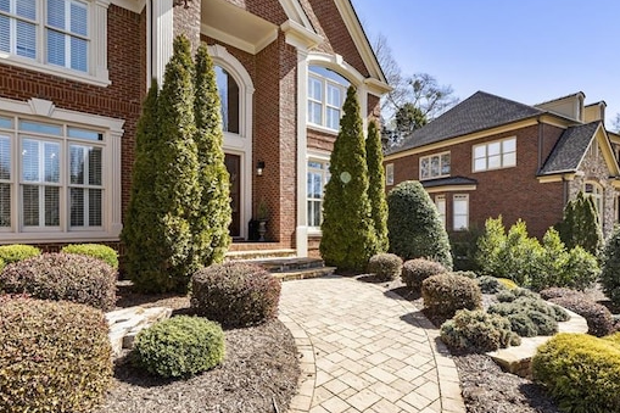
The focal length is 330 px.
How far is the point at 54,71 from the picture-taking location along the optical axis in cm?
660

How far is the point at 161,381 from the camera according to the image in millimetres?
2712

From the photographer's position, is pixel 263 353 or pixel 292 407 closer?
pixel 292 407

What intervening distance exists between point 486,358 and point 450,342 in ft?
1.44

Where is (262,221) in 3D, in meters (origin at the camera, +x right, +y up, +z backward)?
(-1.37, -0.44, -9.29)

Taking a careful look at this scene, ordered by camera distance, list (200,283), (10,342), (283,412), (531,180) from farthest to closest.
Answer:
1. (531,180)
2. (200,283)
3. (283,412)
4. (10,342)

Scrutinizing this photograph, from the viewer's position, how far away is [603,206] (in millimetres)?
17018

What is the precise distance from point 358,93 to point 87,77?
839cm

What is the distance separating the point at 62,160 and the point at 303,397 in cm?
689

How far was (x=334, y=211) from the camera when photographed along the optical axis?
8594 millimetres

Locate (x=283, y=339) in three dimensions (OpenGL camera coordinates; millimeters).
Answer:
(-323, -1590, -3788)

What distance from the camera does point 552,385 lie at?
9.49 ft

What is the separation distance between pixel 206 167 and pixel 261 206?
3551 millimetres

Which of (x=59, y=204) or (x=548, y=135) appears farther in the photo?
(x=548, y=135)

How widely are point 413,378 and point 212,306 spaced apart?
2.47 m

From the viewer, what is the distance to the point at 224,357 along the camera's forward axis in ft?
10.3

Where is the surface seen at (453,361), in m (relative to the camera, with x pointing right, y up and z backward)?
(1.63, -1.76, -3.63)

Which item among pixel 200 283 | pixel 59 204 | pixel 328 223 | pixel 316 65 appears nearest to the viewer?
pixel 200 283

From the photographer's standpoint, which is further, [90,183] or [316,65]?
[316,65]

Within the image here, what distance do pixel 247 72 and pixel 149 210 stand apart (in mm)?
6147

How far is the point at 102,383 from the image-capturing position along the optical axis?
2.33m

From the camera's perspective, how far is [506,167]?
16654 millimetres

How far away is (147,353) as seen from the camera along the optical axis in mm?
2785
